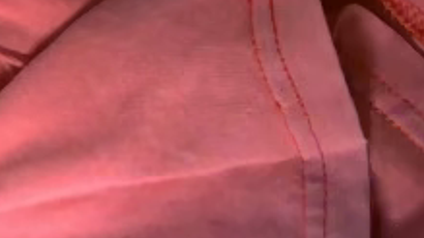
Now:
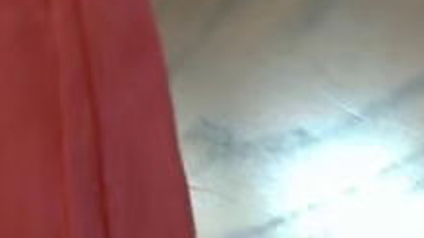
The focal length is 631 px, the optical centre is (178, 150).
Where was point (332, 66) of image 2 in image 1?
out of view
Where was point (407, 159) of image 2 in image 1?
out of view
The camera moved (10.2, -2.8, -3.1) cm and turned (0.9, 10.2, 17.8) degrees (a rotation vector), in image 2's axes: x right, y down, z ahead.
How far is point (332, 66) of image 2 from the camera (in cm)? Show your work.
Match in image 1: out of view, so can't triangulate
Estimated depth ~ 20.1 cm
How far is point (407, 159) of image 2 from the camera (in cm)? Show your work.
Match in image 1: out of view, so can't triangulate
Estimated depth ~ 21.5 cm
